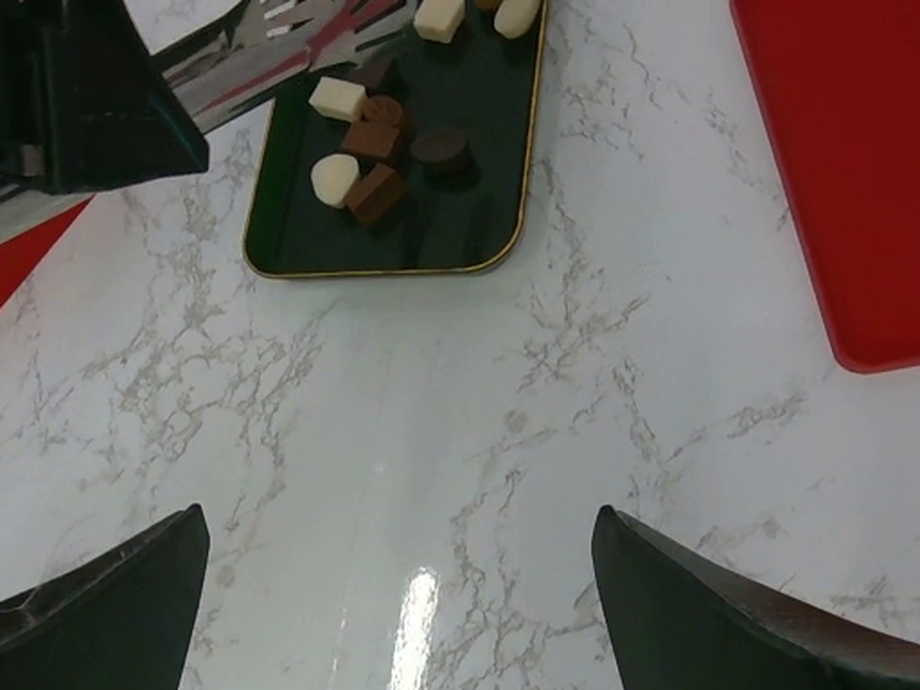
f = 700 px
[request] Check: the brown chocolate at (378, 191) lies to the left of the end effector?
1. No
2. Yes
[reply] 2
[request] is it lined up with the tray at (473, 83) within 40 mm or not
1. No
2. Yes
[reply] 1
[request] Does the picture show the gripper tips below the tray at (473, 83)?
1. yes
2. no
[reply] 1
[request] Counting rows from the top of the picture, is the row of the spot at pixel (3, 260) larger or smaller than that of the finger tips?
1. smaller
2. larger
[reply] 1
